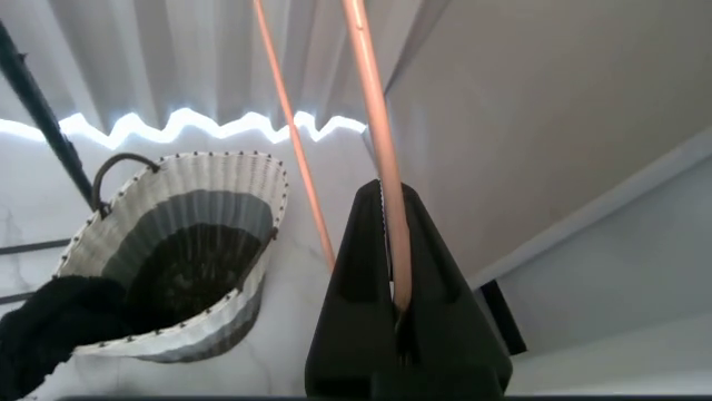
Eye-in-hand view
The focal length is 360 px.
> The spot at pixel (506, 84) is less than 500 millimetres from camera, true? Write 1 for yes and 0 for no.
0
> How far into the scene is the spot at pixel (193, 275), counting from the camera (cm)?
About 108 centimetres from the camera.
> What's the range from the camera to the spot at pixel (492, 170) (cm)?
It's roughly 107 centimetres from the lens.
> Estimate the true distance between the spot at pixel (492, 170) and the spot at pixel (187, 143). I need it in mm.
1066 millimetres or so.
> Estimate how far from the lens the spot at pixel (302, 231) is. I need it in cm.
The camera is 128 centimetres from the spot at pixel (302, 231).
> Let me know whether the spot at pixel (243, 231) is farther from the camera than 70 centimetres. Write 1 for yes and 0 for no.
1
